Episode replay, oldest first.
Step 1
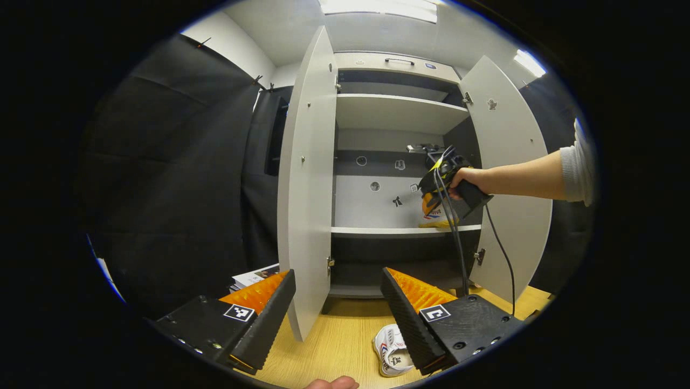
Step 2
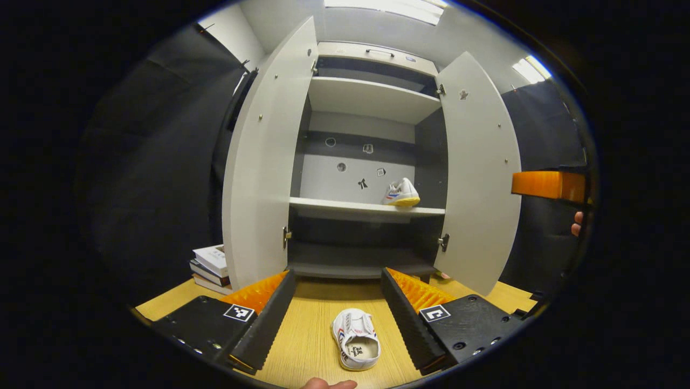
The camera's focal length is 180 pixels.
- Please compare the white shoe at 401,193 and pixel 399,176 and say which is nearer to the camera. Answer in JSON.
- {"answer": "white shoe at 401,193"}
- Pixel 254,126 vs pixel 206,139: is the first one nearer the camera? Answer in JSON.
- {"answer": true}
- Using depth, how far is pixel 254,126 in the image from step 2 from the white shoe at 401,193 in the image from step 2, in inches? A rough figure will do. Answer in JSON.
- {"answer_in": 14}
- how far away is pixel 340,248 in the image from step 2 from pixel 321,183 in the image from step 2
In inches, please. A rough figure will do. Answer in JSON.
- {"answer_in": 12}
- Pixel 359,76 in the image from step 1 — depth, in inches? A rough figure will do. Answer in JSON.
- {"answer_in": 19}
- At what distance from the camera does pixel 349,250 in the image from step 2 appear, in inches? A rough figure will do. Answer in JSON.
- {"answer_in": 22}
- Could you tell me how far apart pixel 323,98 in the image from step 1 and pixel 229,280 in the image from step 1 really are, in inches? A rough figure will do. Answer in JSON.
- {"answer_in": 38}
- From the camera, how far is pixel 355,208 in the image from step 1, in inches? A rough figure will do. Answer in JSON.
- {"answer_in": 27}
